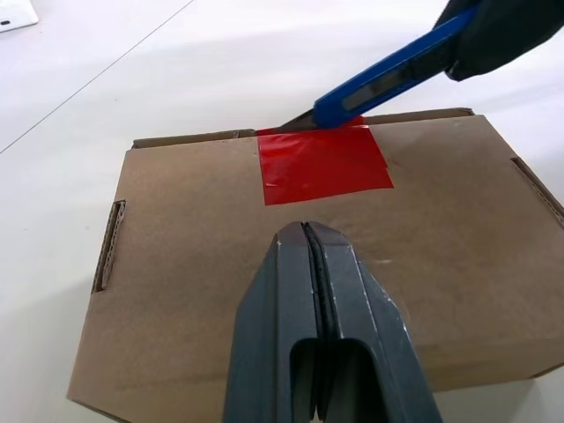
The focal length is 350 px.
Question: At which pixel can you see the tape, and how far away, in inches?
Answer: [321, 165], 5.1 in

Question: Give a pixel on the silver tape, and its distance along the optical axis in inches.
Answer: I can't spot any silver tape.

